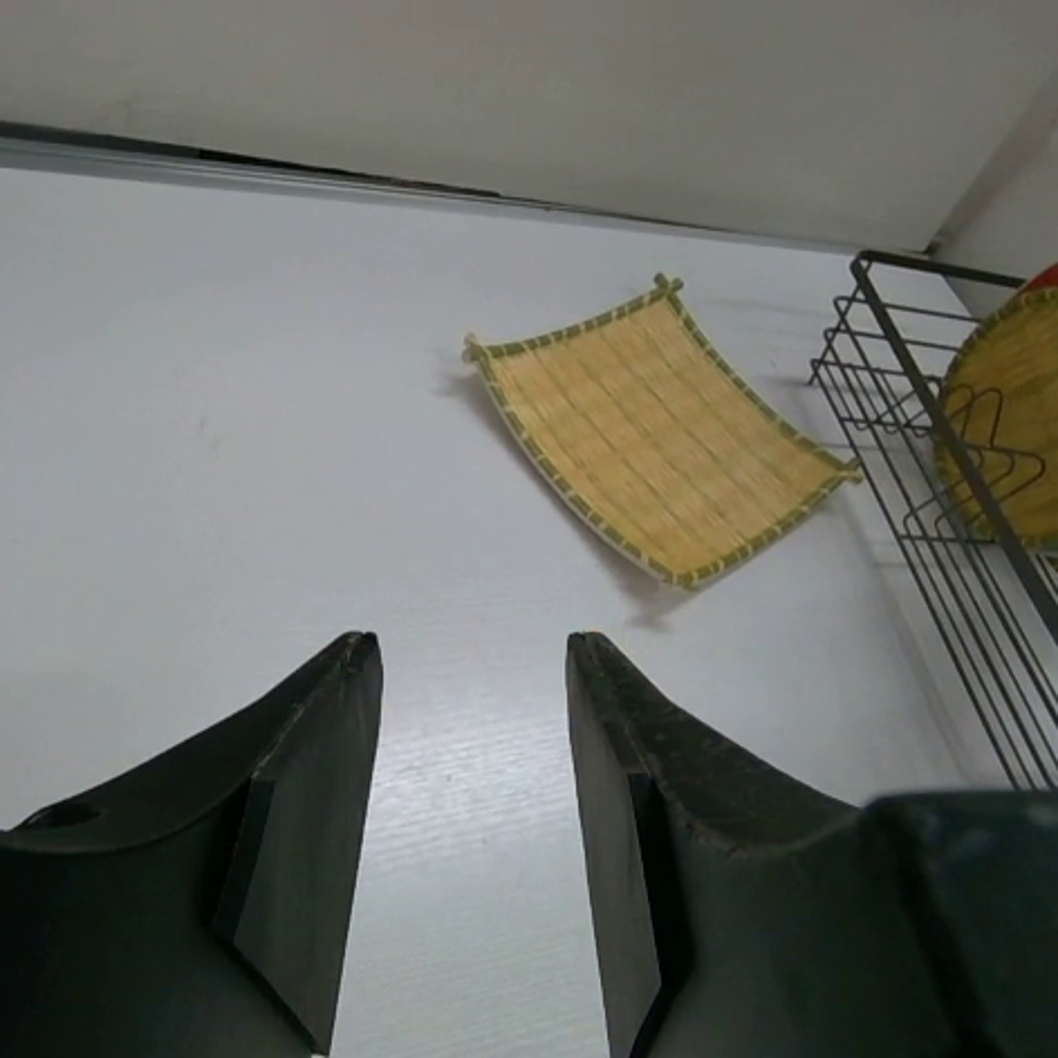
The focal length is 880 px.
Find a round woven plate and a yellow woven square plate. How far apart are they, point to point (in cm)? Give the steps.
Round woven plate: at (1043, 386), depth ≈ 60.7 cm
Yellow woven square plate: at (624, 404), depth ≈ 61.4 cm
Offset in the image plane ≈ 29.3 cm
Depth offset = 61.4 - 60.7 = 0.7 cm
Total distance = sqrt(offset in the image plane^2 + depth offset^2) = sqrt(29.3^2 + 0.7^2) = 29.3 cm
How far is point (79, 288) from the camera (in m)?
0.522
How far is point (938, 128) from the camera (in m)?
0.819
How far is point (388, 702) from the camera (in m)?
0.438
